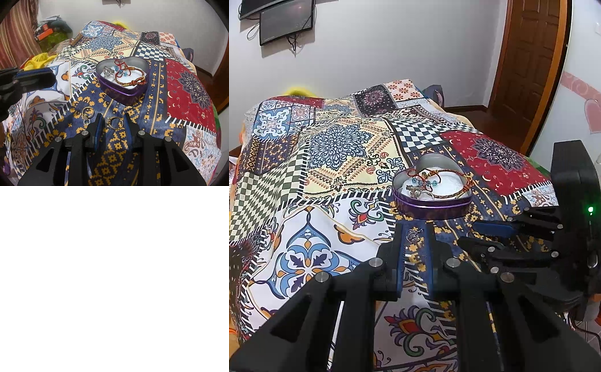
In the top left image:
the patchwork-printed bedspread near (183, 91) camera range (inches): 5.1
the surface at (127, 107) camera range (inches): 5.2
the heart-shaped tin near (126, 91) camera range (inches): 4.6
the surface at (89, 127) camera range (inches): 3.3
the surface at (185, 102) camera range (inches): 4.5
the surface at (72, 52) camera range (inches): 9.8
